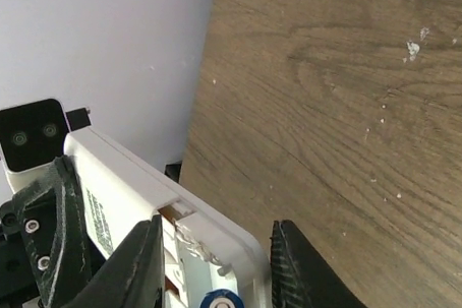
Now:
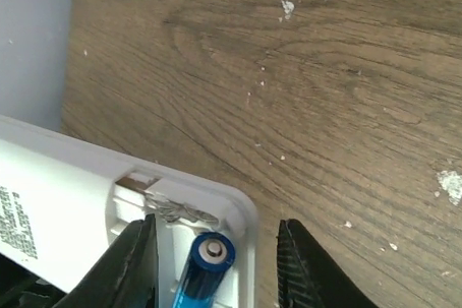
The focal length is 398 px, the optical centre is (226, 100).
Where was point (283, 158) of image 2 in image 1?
[399, 196]
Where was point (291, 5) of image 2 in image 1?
[416, 47]
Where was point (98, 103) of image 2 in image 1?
[221, 127]
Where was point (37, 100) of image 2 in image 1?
[167, 120]
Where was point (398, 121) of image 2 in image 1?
out of view
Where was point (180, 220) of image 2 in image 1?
moved
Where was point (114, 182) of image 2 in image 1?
moved
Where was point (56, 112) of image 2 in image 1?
[182, 132]
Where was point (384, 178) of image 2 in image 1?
out of view
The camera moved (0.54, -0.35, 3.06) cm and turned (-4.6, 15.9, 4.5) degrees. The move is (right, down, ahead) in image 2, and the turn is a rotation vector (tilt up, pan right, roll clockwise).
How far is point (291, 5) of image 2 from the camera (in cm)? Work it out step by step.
Match in image 1: (416, 47)
Lens distortion: small
Corrected for the turn = (416, 47) rotated by (4.6, -15.9, -4.5) degrees = (290, 10)
Disparity in y = 10 - 5 = 5 px, too small to triangulate
Depth by eye: about 29.6 cm
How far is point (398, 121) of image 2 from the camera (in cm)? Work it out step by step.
Match in image 1: out of view, so can't triangulate
Depth by eye: about 25.0 cm
